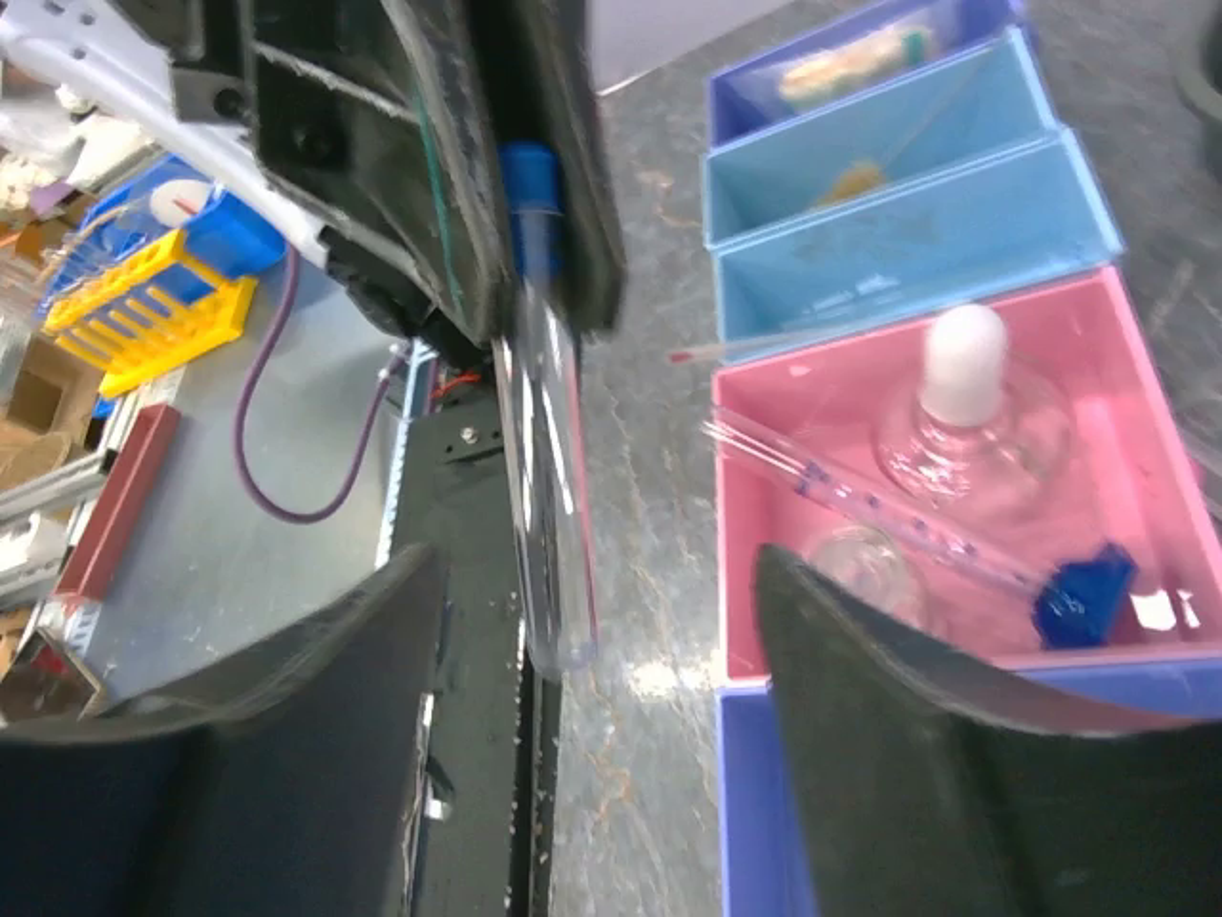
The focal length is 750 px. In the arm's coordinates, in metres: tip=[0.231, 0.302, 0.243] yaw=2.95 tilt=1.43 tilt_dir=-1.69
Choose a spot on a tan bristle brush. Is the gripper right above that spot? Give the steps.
Tan bristle brush: pixel (863, 176)
Where the gripper would land: (597, 564)
Offset right in the image ≈ 0.070 m
Offset up in the image ≈ 0.286 m
Image right, in the arm's axes = (cos(yaw), sin(yaw)) = (cos(2.95), sin(2.95)) = (-0.982, 0.190)
Image up, in the arm's axes = (-sin(yaw), cos(yaw)) = (-0.190, -0.982)
Move = offset right × image right + offset up × image up = 0.070 × (-0.982, 0.190) + 0.286 × (-0.190, -0.982) = (-0.123, -0.268) m
Target = tip + move = (0.231, 0.302) + (-0.123, -0.268) = (0.108, 0.034) m
Length of the move = √((-0.123)² + (-0.268)²) = 0.295 m
Lined up (within 0.02 m)? 0.295 ≥ 0.02, so no
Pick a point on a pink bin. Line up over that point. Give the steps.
Pink bin: pixel (1127, 488)
Where the gripper would land: (597, 564)
Offset right in the image ≈ 0.137 m
Offset up in the image ≈ 0.092 m
Image right, in the arm's axes = (cos(yaw), sin(yaw)) = (cos(2.95), sin(2.95)) = (-0.982, 0.190)
Image up, in the arm's axes = (-sin(yaw), cos(yaw)) = (-0.190, -0.982)
Move = offset right × image right + offset up × image up = 0.137 × (-0.982, 0.190) + 0.092 × (-0.190, -0.982) = (-0.152, -0.064) m
Target = tip + move = (0.231, 0.302) + (-0.152, -0.064) = (0.079, 0.238) m
Length of the move = √((-0.152)² + (-0.064)²) = 0.165 m
Already lined up (within 0.02 m)? 0.165 ≥ 0.02, so no
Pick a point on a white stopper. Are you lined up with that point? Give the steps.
White stopper: pixel (965, 339)
Where the gripper would land: (597, 564)
Offset right in the image ≈ 0.086 m
Offset up in the image ≈ 0.110 m
Image right, in the arm's axes = (cos(yaw), sin(yaw)) = (cos(2.95), sin(2.95)) = (-0.982, 0.190)
Image up, in the arm's axes = (-sin(yaw), cos(yaw)) = (-0.190, -0.982)
Move = offset right × image right + offset up × image up = 0.086 × (-0.982, 0.190) + 0.110 × (-0.190, -0.982) = (-0.105, -0.092) m
Target = tip + move = (0.231, 0.302) + (-0.105, -0.092) = (0.126, 0.210) m
Length of the move = √((-0.105)² + (-0.092)²) = 0.140 m
Lined up (within 0.02 m)? 0.140 ≥ 0.02, so no
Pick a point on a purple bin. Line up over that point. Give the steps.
Purple bin: pixel (739, 94)
Where the gripper would land: (597, 564)
Offset right in the image ≈ 0.015 m
Offset up in the image ≈ 0.367 m
Image right, in the arm's axes = (cos(yaw), sin(yaw)) = (cos(2.95), sin(2.95)) = (-0.982, 0.190)
Image up, in the arm's axes = (-sin(yaw), cos(yaw)) = (-0.190, -0.982)
Move = offset right × image right + offset up × image up = 0.015 × (-0.982, 0.190) + 0.367 × (-0.190, -0.982) = (-0.084, -0.358) m
Target = tip + move = (0.231, 0.302) + (-0.084, -0.358) = (0.147, -0.056) m
Length of the move = √((-0.084)² + (-0.358)²) = 0.368 m
Already lined up (within 0.02 m)? 0.368 ≥ 0.02, so no
